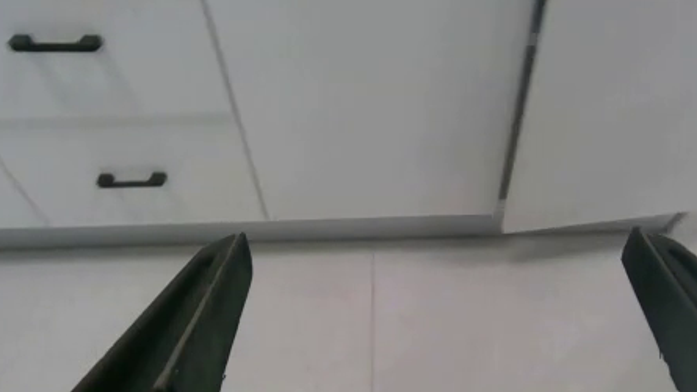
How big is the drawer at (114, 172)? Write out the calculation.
Real size: about 35.9 cm
Edge pixels: (11, 175), (249, 169)
Apparent size = sqrt((249 - 11)^2 + (175 - 169)^2) = 238 px
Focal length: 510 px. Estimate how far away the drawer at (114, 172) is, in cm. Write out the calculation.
Distance from the camera = focal length * real size / apparent size = 510 * 35.9 / 238 = 76.9 cm
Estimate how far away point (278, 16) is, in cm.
60.9
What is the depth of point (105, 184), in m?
0.77
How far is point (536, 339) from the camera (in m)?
0.86
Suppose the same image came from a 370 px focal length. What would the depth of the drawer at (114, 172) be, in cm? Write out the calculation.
Distance from the camera = focal length * real size / apparent size = 370 * 35.9 / 238 = 55.8 cm
